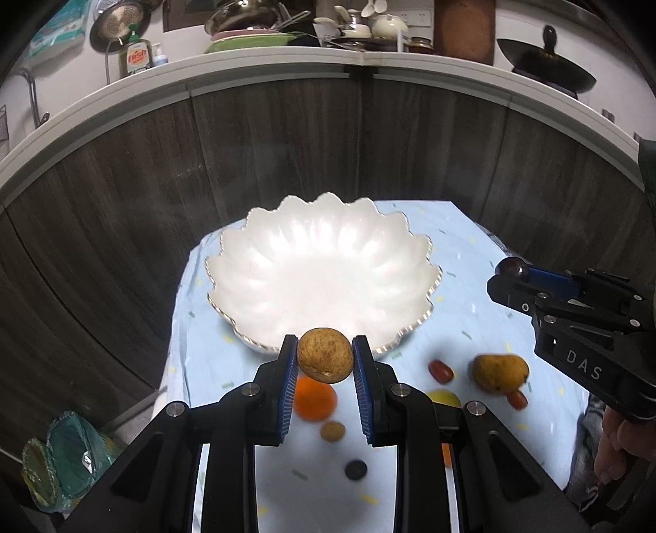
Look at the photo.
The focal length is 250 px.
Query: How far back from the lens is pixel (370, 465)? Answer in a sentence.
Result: It's about 0.187m away.
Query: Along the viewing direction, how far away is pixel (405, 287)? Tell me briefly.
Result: 0.317m from the camera.
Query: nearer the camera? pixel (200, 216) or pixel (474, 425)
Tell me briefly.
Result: Pixel (474, 425).
